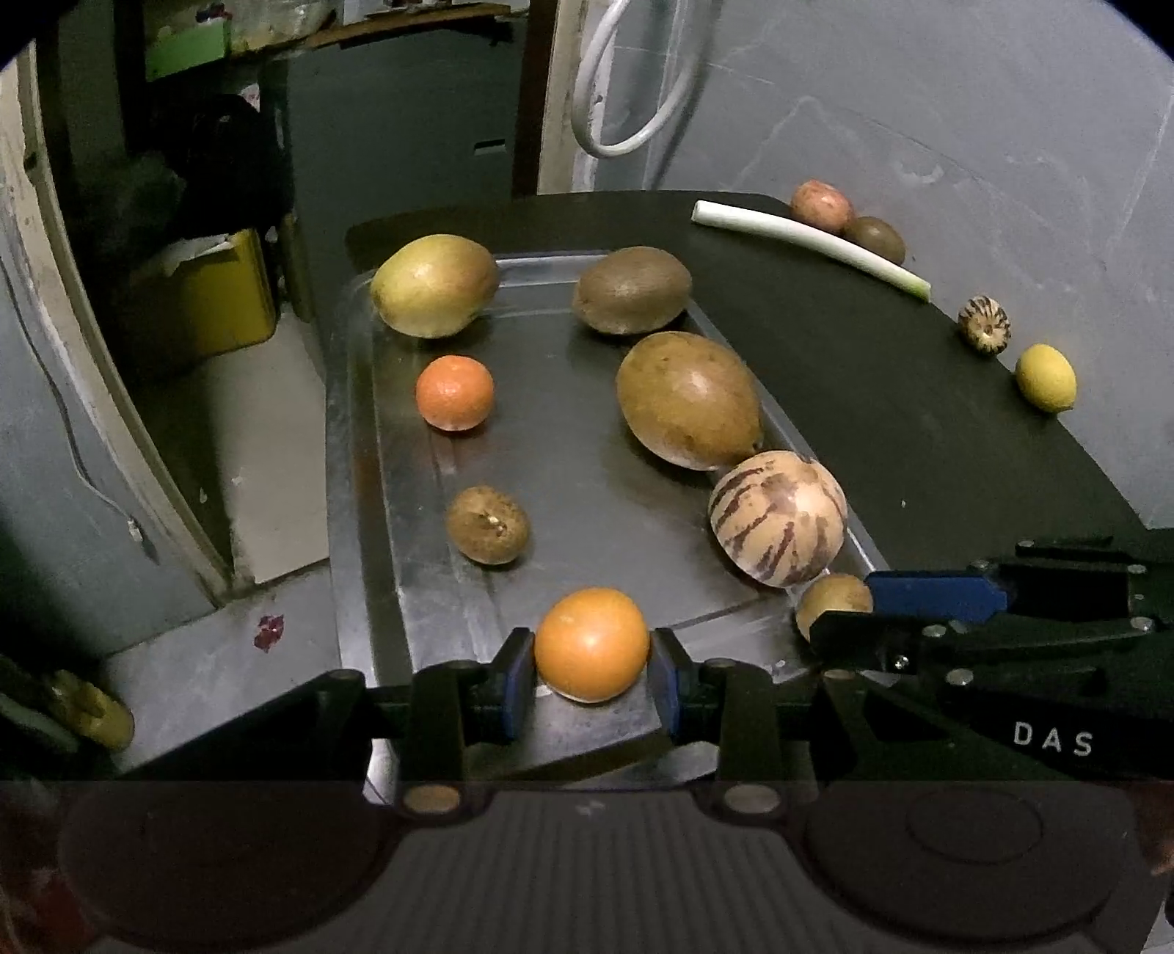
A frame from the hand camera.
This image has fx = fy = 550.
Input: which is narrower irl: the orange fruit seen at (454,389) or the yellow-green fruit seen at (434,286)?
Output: The orange fruit
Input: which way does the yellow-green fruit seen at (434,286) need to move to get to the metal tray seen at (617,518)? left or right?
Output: Right
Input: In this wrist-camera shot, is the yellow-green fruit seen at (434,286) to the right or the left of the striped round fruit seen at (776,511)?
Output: Left
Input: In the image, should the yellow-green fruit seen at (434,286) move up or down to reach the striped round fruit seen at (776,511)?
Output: Down
